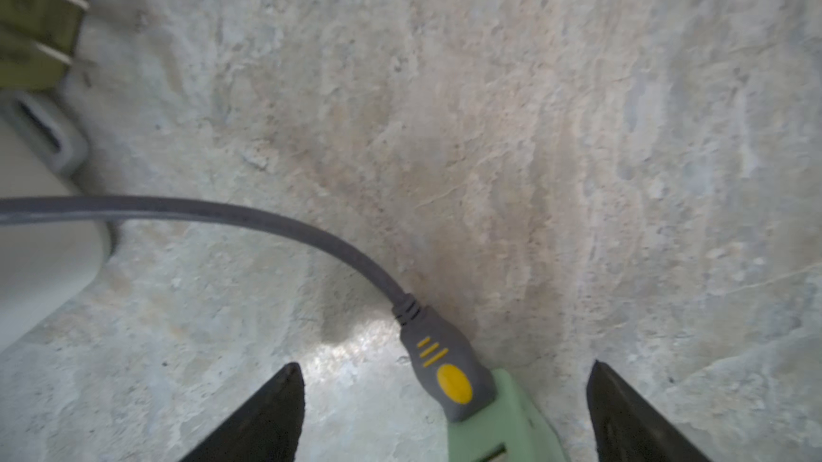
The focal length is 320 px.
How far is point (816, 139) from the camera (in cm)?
10.0
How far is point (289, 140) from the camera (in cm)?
9.5
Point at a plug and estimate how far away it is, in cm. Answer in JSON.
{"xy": [453, 375], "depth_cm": 9.8}
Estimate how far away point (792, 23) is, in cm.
9.3
